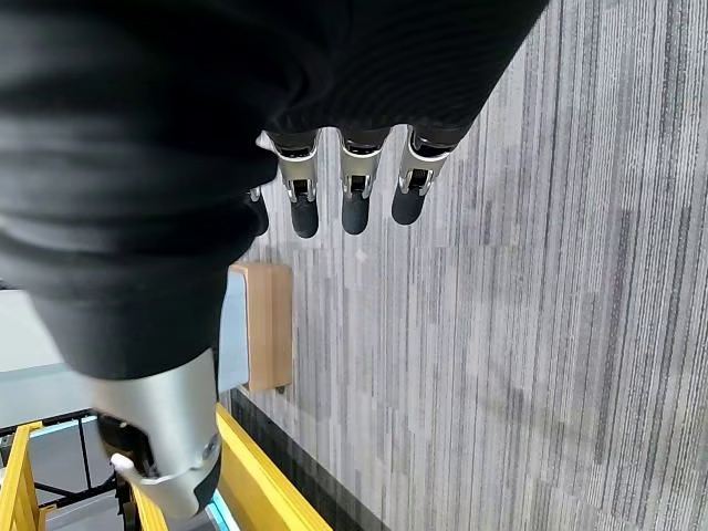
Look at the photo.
Input: What's the depth to the spot at (514, 43)?
Output: around 2.7 inches
Input: What's the depth to the spot at (427, 246)?
Output: around 26.2 inches
Input: What's the depth to the spot at (480, 185)?
Output: around 22.3 inches
Input: What's the depth to the spot at (353, 268)?
Output: around 32.7 inches
